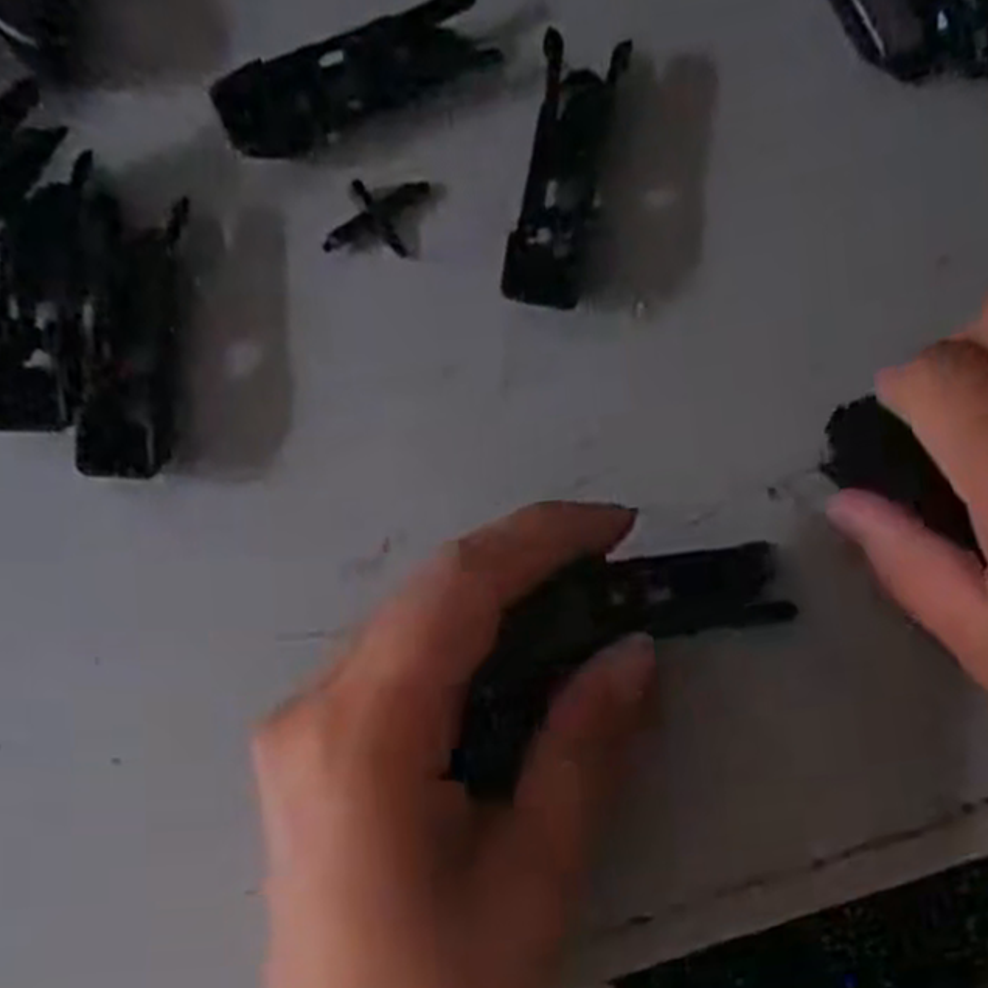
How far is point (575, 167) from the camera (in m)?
0.282
